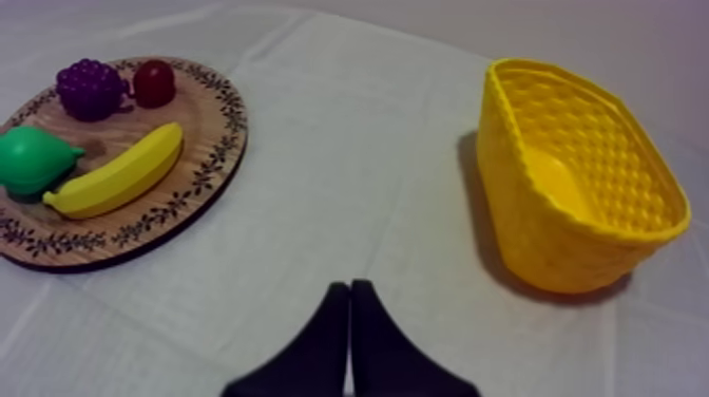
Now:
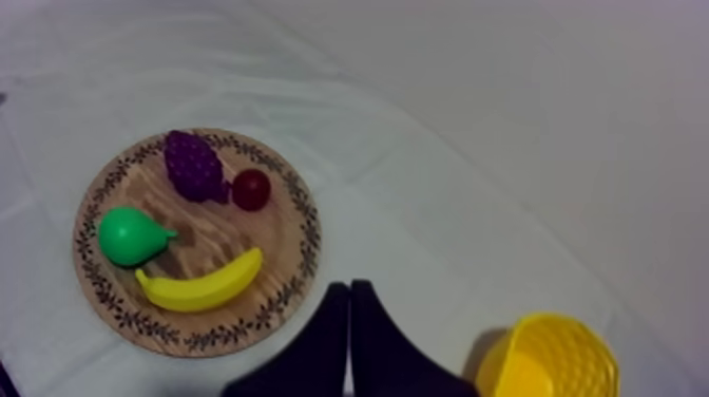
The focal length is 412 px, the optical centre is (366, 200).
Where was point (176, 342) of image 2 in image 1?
[103, 244]
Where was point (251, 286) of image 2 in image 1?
[178, 161]
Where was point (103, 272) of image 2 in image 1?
[9, 214]
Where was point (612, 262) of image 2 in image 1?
[552, 58]
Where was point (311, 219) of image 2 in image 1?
[226, 88]
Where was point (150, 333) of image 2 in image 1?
[69, 248]
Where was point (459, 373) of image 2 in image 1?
[458, 178]
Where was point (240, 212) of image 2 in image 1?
[148, 112]
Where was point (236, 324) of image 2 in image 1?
[171, 199]
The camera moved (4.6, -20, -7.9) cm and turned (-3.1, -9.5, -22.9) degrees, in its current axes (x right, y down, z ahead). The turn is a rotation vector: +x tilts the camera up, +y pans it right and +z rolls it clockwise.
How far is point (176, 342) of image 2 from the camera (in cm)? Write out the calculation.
Same point in image 1: (103, 244)
Lens distortion: too large to triangulate
Depth ≈ 37.4 cm
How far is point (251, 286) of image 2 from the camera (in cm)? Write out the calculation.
Same point in image 1: (178, 161)
Lens distortion: too large to triangulate
Depth ≈ 43.6 cm
